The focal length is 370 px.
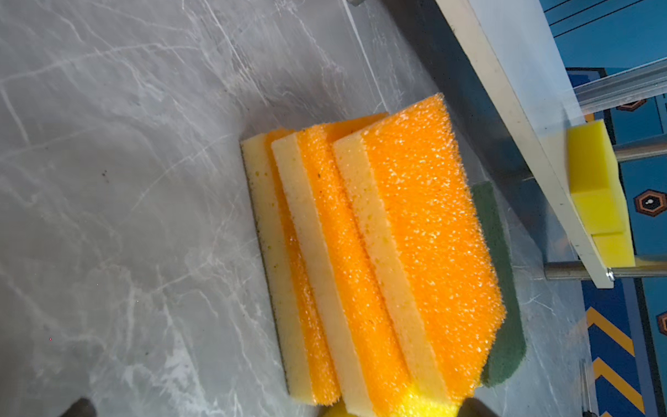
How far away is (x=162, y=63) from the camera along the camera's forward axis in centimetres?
14.5

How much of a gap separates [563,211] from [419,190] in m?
0.309

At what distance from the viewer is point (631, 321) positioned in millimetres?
736

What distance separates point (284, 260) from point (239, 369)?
47mm

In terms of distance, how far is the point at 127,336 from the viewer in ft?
0.393

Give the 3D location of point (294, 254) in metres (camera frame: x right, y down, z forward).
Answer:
(-0.018, 0.019, 0.163)

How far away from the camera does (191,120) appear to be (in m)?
0.152

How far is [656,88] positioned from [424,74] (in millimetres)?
682

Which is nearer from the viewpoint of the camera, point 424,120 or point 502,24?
point 424,120

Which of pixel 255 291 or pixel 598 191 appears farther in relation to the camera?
pixel 598 191

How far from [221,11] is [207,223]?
98 mm

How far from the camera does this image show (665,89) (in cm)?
78.7

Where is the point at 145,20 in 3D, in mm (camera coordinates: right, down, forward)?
(-77, -72, 142)

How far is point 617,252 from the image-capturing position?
0.471m

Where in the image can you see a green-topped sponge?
(502, 286)

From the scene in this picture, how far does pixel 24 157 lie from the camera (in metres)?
0.103

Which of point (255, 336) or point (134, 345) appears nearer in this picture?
point (134, 345)

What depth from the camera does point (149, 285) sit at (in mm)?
128
